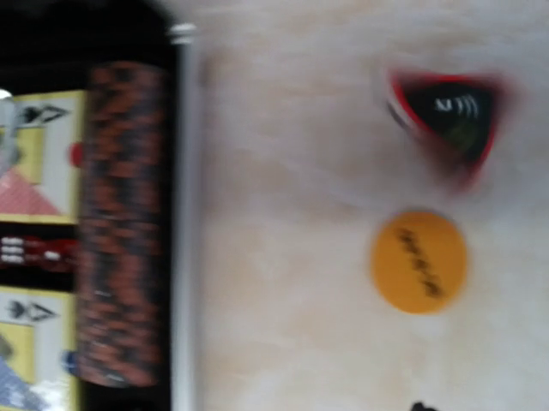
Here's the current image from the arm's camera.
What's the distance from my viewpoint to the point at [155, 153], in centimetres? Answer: 18.2 cm
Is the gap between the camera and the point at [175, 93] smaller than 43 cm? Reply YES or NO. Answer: YES
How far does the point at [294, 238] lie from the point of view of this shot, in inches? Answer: 8.3 in
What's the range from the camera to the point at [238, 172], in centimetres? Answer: 21.6 cm
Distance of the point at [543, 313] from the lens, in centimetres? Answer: 19.5 cm
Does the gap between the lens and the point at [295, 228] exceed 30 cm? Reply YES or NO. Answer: NO
